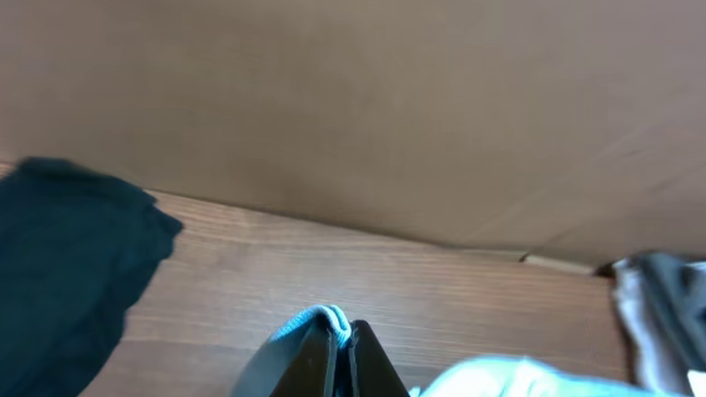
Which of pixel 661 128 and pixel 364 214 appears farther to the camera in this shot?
pixel 364 214

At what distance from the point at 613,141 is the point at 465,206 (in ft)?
0.567

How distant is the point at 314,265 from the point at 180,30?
12.44 inches

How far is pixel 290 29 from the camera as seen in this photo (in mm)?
280

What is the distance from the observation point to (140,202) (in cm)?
46.2

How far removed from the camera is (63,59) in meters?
0.313

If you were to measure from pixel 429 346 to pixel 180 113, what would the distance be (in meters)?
0.391

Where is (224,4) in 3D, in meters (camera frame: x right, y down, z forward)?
(-0.085, -0.128, 0.263)

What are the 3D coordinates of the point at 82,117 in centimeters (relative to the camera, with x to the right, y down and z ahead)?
(-25.6, -7.7, 37.6)

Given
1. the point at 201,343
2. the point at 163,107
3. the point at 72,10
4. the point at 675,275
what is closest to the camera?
the point at 72,10

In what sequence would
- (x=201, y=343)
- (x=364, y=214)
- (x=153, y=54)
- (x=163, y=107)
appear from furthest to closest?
(x=364, y=214)
(x=201, y=343)
(x=163, y=107)
(x=153, y=54)

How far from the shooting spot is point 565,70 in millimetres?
306

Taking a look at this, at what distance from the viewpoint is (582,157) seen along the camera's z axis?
0.409m

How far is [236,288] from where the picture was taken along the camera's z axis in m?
0.470

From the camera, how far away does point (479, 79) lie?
317mm

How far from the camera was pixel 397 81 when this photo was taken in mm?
320

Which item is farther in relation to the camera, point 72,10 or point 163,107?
point 163,107

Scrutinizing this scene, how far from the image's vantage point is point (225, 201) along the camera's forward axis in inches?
20.07

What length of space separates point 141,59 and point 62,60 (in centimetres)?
6.6

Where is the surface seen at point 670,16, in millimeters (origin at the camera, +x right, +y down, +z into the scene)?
(204, -117, 263)

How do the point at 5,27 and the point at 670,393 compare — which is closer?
the point at 5,27

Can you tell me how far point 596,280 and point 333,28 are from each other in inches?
23.63

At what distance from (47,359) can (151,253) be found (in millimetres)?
130
